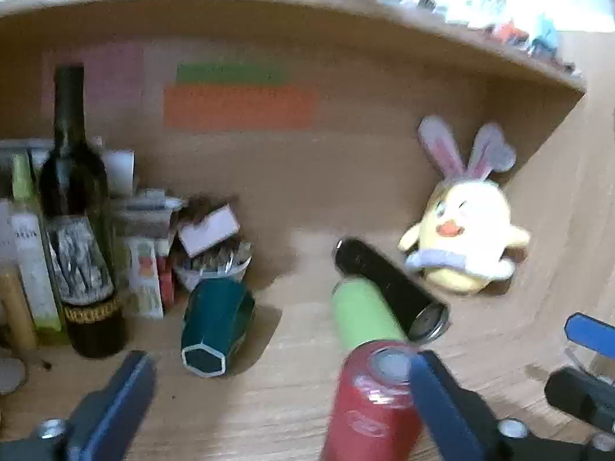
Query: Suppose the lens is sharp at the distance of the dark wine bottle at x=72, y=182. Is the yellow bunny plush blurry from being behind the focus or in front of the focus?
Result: behind the focus
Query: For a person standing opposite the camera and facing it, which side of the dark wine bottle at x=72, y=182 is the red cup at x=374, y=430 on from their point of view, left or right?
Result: left
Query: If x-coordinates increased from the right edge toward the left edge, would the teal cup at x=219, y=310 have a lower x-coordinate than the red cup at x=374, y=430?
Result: no
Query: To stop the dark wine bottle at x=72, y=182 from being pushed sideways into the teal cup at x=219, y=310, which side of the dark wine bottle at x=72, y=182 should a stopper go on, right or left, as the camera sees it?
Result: right
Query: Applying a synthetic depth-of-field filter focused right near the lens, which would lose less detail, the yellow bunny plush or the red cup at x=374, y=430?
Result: the red cup
